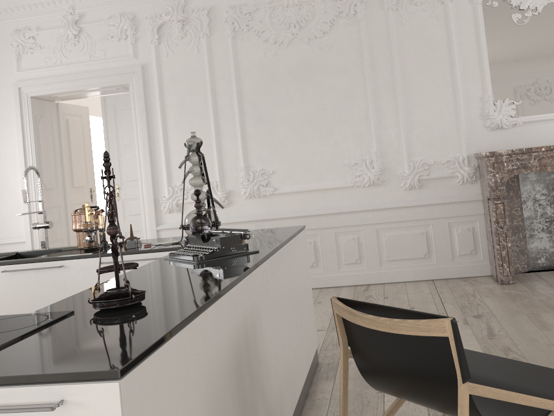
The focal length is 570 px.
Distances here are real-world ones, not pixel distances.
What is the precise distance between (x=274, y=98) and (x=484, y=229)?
8.37 feet

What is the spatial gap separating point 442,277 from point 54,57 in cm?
490

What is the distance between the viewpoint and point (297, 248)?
133 inches

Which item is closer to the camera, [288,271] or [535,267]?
[288,271]

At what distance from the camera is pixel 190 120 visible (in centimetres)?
625

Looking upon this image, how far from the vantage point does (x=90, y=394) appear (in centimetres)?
117

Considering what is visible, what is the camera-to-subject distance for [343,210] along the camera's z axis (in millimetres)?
5980

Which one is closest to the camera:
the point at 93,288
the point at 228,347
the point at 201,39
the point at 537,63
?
the point at 228,347

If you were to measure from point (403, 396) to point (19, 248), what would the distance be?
5760 mm

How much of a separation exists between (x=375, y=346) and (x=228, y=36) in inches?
187

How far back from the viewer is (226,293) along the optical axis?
1911mm

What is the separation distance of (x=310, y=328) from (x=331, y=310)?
1601 millimetres

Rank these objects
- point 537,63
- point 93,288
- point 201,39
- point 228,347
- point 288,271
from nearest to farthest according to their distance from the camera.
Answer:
point 228,347 < point 93,288 < point 288,271 < point 537,63 < point 201,39

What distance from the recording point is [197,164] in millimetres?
3425

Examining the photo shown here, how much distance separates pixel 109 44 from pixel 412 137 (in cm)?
351

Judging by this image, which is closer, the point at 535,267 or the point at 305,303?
the point at 305,303

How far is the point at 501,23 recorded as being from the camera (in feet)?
18.3

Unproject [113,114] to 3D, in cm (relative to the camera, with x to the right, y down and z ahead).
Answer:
(-200, -115, 701)

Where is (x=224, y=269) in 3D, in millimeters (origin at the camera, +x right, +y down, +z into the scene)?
(-203, 237, 2282)

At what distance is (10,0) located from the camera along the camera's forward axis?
650cm

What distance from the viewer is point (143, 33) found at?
628cm

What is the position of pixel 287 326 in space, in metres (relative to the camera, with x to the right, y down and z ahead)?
(0.05, 0.57, 2.87)
